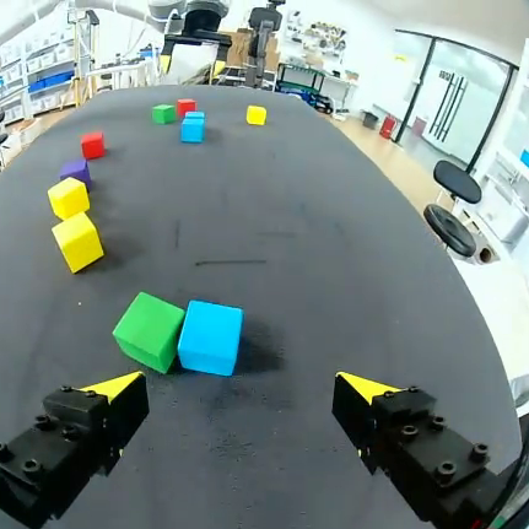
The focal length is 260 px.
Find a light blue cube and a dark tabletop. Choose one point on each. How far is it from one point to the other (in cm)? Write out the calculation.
Light blue cube: pixel (211, 338), depth: about 12.9 cm
Dark tabletop: pixel (291, 221), depth: about 24.9 cm
Difference in the image plane: about 10.8 cm
Depth difference = 24.9 - 12.9 = 12.0 cm
Straight-line distance = sqrt(difference in the image plane^2 + depth difference^2) = sqrt(10.8^2 + 12.0^2) = 16.1 cm
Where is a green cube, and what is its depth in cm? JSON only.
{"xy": [150, 333], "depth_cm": 12.5}
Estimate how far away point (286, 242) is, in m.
0.23
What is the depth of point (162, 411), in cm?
12.9
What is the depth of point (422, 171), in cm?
286.6
